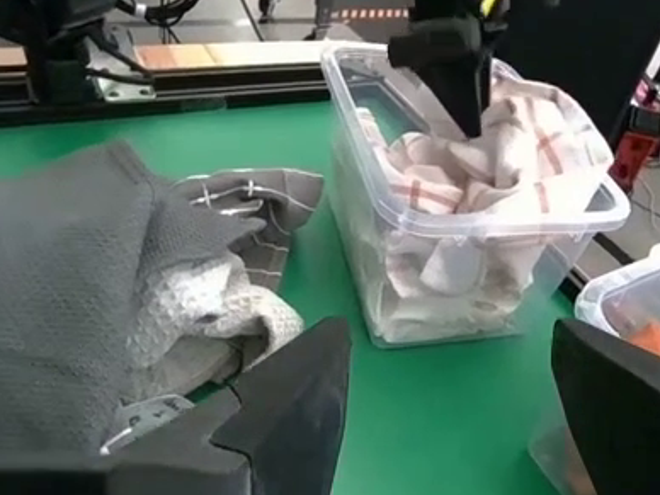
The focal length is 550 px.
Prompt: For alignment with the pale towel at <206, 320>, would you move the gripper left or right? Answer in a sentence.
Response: To center on the pale towel at <206, 320>, the arm must translate left.

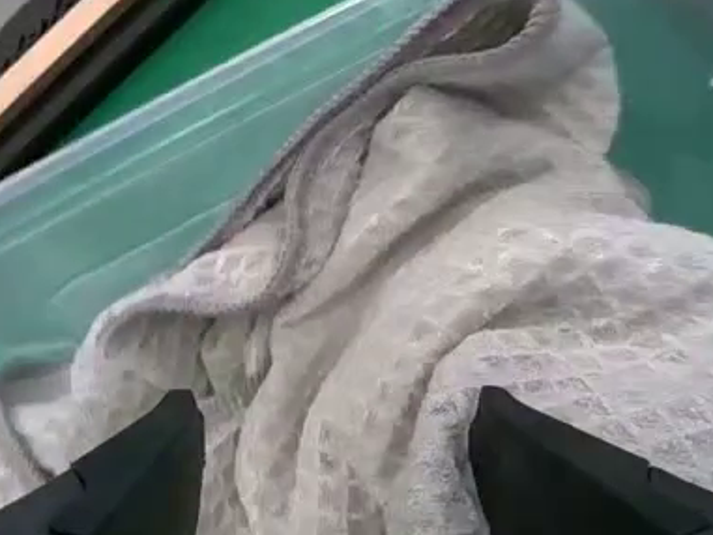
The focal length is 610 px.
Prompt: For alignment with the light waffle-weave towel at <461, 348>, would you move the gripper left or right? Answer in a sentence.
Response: To center on the light waffle-weave towel at <461, 348>, the arm must translate right.

